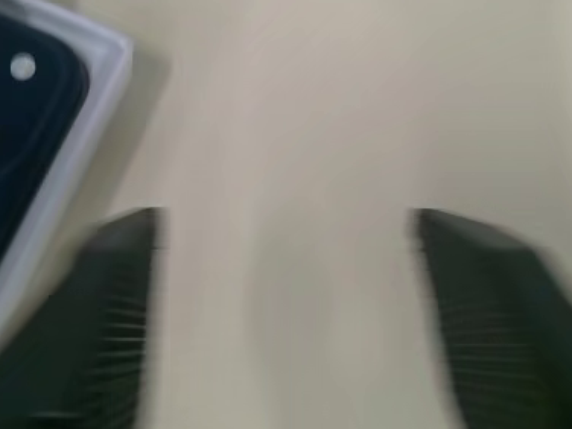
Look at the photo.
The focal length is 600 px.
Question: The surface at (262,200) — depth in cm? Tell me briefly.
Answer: Its depth is about 16.1 cm.

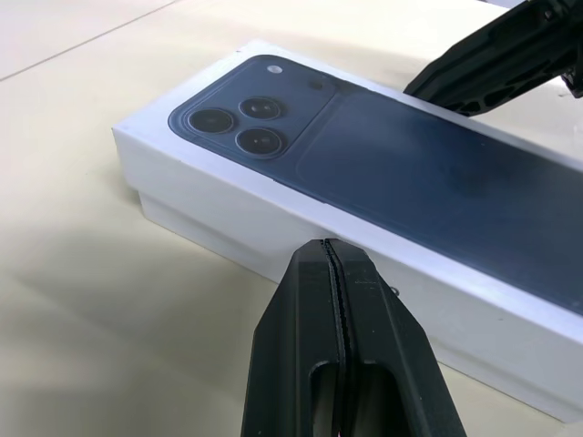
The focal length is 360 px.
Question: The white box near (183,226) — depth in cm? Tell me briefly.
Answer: Its depth is about 12.9 cm.

